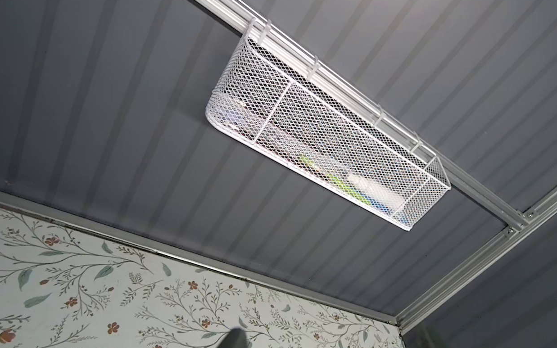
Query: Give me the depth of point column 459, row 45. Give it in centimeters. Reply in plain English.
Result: I'd say 45.7cm.
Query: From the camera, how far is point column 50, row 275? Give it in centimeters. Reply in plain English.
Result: It's 53.9cm away.
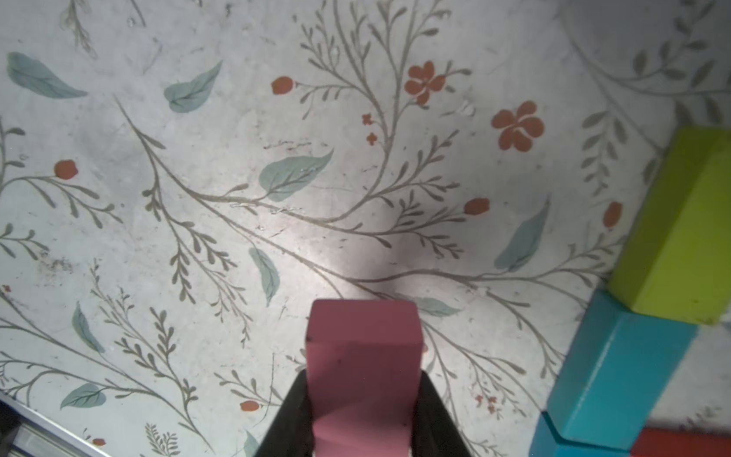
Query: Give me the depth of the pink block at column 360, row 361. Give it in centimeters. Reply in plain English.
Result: I'd say 7.7cm.
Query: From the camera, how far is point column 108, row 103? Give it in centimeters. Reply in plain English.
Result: It's 11.0cm away.
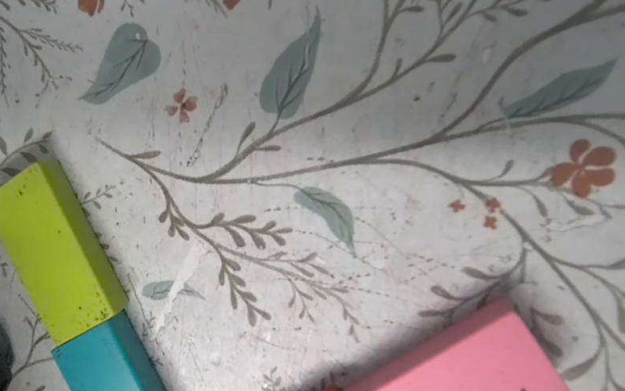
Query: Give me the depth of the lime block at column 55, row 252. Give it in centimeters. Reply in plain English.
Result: I'd say 18.0cm.
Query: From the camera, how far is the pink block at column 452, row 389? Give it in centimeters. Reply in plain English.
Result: It's 17.5cm away.
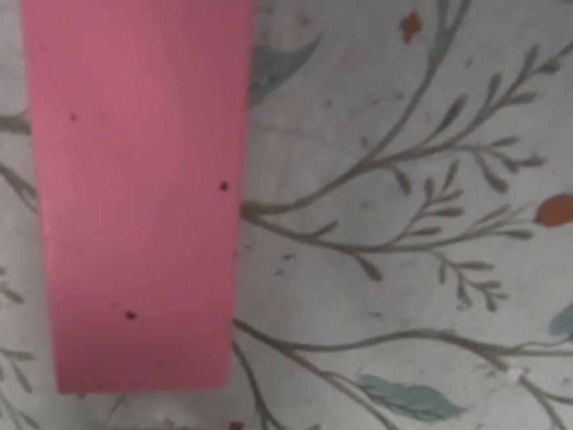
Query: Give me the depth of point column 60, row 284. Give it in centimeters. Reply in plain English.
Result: I'd say 5.8cm.
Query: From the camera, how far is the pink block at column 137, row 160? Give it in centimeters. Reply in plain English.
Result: It's 5.9cm away.
